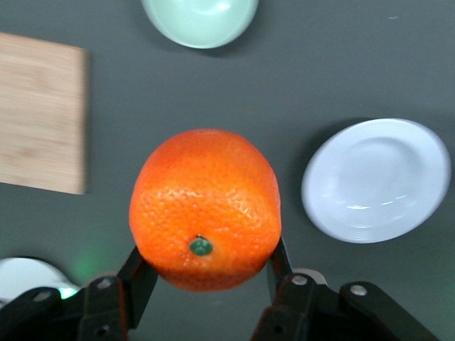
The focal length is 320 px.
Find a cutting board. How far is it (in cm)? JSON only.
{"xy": [25, 91], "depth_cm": 47.1}
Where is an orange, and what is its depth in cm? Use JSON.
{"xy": [206, 218], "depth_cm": 12.1}
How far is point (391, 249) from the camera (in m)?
0.584
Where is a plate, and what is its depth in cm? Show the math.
Position in the image: (376, 179)
Endpoints: (303, 180), (449, 180)
Size in the image = 449 - 303 = 146 px
Physical size ≈ 22.9 cm
Depth = focal length * physical size / size in the image = 320 * 22.9 / 146 = 50.2 cm
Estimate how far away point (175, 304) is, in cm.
63.6
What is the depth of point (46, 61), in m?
0.456
